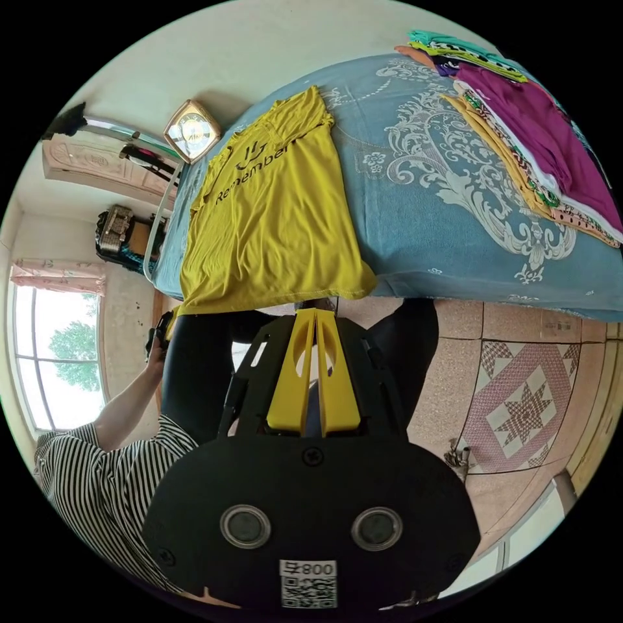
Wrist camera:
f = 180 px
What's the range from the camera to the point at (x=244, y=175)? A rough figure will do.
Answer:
It's 47 cm away.
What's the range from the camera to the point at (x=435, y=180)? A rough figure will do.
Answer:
It's 20 cm away.
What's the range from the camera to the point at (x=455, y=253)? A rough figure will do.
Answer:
It's 21 cm away.
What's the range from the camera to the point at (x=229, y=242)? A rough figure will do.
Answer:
It's 45 cm away.
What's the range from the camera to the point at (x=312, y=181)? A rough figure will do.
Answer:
It's 32 cm away.
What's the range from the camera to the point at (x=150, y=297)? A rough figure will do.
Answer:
It's 237 cm away.
